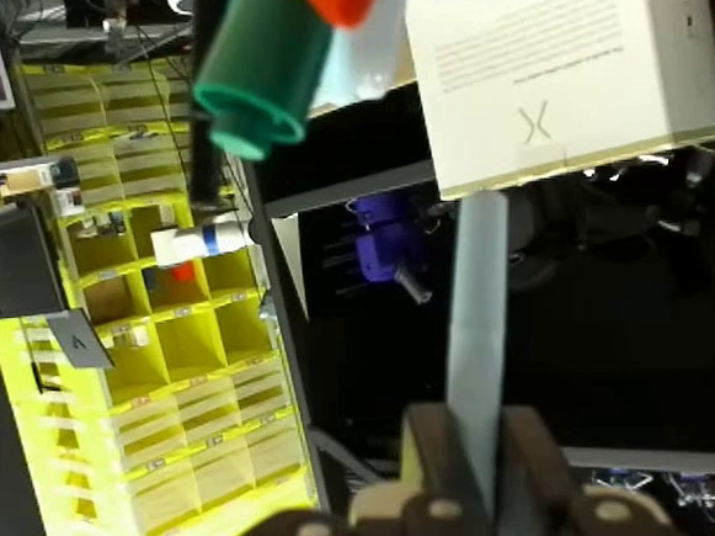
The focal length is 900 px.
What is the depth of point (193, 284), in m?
3.639
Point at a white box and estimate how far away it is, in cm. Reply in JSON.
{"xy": [559, 15], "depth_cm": 52.9}
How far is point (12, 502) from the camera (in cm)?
581.7
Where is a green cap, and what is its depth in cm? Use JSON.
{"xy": [259, 77], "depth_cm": 13.2}
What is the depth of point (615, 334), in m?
1.320
